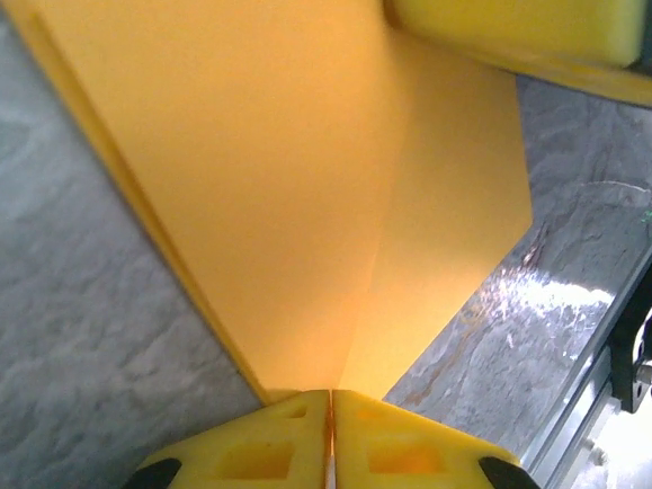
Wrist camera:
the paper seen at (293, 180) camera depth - 3.0 inches
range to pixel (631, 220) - 8.0 inches
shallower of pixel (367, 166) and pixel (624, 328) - pixel (367, 166)
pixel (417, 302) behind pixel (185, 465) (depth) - 1.8 inches
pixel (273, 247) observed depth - 3.0 inches
